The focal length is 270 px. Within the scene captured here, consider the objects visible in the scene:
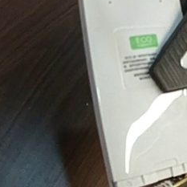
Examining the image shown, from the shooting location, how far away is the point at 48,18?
32.7 centimetres

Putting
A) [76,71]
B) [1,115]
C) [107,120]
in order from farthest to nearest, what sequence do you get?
1. [76,71]
2. [1,115]
3. [107,120]

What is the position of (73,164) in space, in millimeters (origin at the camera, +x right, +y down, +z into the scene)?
(-20, 66, 247)

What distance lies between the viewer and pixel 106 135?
0.124 m

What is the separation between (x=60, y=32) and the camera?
0.320 meters

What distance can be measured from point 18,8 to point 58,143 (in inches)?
7.10

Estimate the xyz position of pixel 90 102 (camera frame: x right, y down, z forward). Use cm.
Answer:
(-0.3, 0.9, 28.3)

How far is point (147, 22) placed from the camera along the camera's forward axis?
0.130 m

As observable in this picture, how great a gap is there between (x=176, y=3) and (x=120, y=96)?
5.9 centimetres

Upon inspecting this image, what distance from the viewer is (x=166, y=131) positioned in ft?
0.420

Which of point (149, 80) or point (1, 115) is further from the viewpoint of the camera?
point (1, 115)

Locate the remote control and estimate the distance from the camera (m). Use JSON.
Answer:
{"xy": [140, 92], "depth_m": 0.127}

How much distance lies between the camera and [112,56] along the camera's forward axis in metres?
0.126

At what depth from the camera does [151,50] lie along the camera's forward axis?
0.130m

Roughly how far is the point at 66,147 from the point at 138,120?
142mm

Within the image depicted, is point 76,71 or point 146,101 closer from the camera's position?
point 146,101

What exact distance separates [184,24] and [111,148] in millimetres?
70

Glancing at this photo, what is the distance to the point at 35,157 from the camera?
0.243 metres
